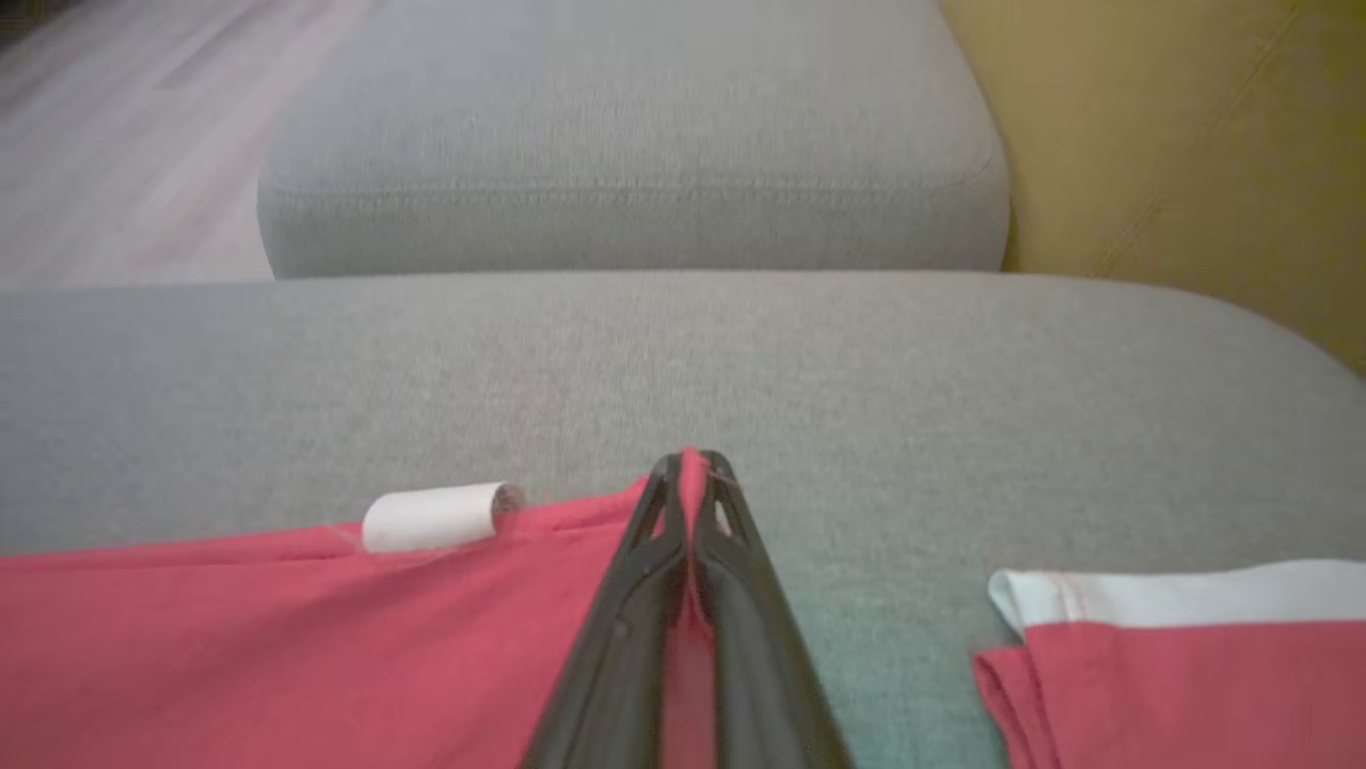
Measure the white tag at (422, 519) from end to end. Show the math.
Real size ≈ 4.3 cm
Opposite edges: (362, 525), (517, 510)
Apparent size = sqrt((517 - 362)^2 + (525 - 510)^2) = 156 px
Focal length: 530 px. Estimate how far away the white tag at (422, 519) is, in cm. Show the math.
Depth = focal length * real size / apparent size = 530 * 4.3 / 156 = 14.6 cm
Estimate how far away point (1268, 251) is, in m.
0.278
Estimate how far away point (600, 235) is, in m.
0.335
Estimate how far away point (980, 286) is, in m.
0.243
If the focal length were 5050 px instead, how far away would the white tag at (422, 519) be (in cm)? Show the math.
Depth = focal length * real size / apparent size = 5050 * 4.3 / 156 = 139.2 cm
